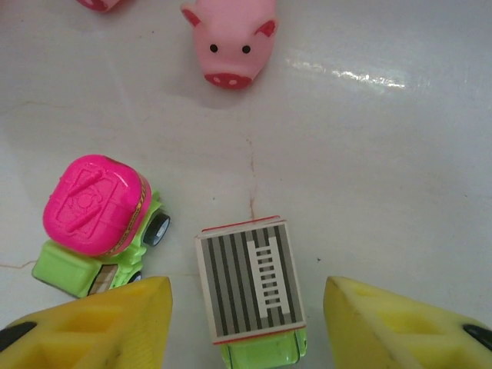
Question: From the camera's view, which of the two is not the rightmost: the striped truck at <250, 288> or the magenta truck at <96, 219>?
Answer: the magenta truck

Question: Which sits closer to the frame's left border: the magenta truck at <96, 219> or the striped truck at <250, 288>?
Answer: the magenta truck

